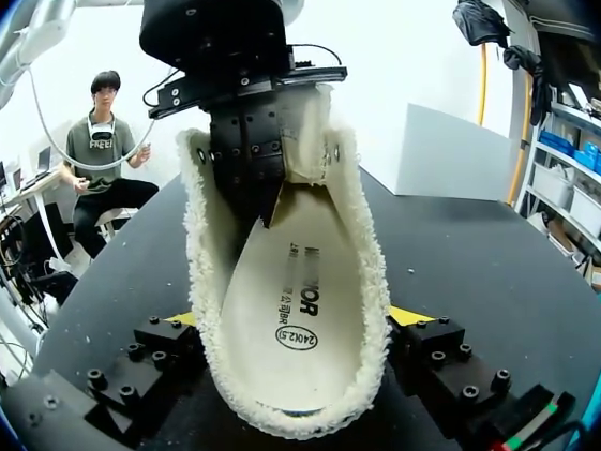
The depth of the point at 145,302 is thirteen centimetres.
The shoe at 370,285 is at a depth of eight centimetres.
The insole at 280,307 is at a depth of ten centimetres.
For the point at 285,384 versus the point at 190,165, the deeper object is the point at 190,165.
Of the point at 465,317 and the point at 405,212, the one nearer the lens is the point at 465,317.
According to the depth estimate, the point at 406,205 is twenty-eight centimetres from the camera.
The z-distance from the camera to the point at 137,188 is one hundred nine centimetres.
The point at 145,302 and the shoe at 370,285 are fifteen centimetres apart.
